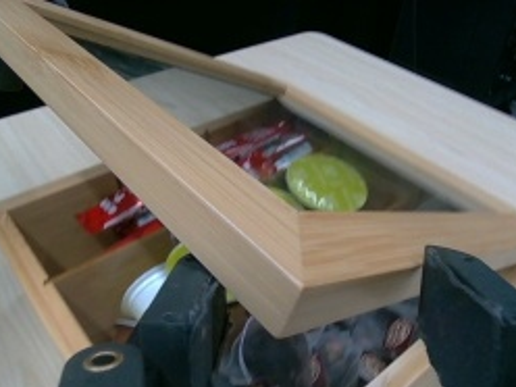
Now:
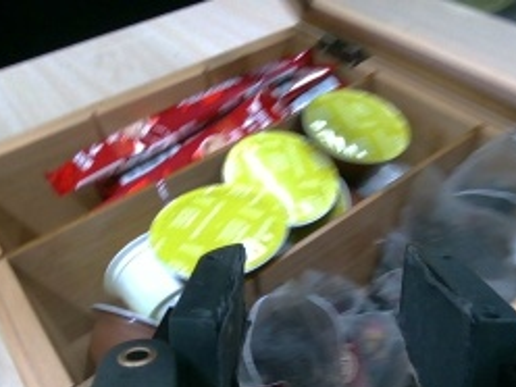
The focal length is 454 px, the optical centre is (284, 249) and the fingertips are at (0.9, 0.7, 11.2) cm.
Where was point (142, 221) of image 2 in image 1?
[154, 257]
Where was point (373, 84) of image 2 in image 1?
[339, 150]
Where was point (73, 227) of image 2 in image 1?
[103, 260]
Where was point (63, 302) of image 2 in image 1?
[89, 319]
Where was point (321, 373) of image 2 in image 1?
[295, 375]
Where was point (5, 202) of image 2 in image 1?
[37, 236]
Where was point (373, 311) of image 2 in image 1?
[334, 330]
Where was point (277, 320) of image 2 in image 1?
[262, 334]
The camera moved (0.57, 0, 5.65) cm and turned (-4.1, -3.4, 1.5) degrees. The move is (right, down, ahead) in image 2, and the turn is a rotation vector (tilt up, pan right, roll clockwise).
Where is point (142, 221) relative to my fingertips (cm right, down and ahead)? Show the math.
In image 1: (154, 257)
Lens distortion: small
Without the rotation = (154, 257) rotated by (4.1, 3.4, -1.5) degrees = (182, 228)
Parallax in x = 182 - 142 = 40 px
Pixels from centre = 182 - 284 = -102 px
Depth = (focal length * move right - pixels from centre * move ahead) / parallax = (454 * 0.57 - (-102) * 5.65) / 40 = (258.78 - (-576.3)) / 40 = 835.08 / 40 = 20.9 cm
Right of the camera = (x - centre x) * depth / focal length = (142 - 284) * 20.9 / 454 = -6.5 cm
Down from the camera = (y - centre y) * depth / focal length = (221 - 249) * 20.9 / 454 = -1.3 cm
Offset = (right, down, depth) - fingertips = (-6.5, -1.3, 20.9) - (0.9, 0.7, 11.2) = (-7.4, -2.0, 9.7) cm
Between the fingers? no
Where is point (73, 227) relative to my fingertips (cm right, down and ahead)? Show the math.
In image 1: (103, 260)
Lens distortion: small
Without the rotation = (103, 260) rotated by (4.1, 3.4, -1.5) degrees = (133, 232)
Parallax in x = 133 - 73 = 60 px
Pixels from centre = 133 - 284 = -151 px
Depth = (focal length * move right - pixels from centre * move ahead) / parallax = (454 * 0.57 - (-151) * 5.65) / 60 = (258.78 - (-853.15)) / 60 = 1111.93 / 60 = 18.5 cm
Right of the camera = (x - centre x) * depth / focal length = (73 - 284) * 18.5 / 454 = -8.6 cm
Down from the camera = (y - centre y) * depth / focal length = (227 - 249) * 18.5 / 454 = -0.9 cm
Offset = (right, down, depth) - fingertips = (-8.6, -0.9, 18.5) - (0.9, 0.7, 11.2) = (-9.5, -1.6, 7.3) cm
Between the fingers? no
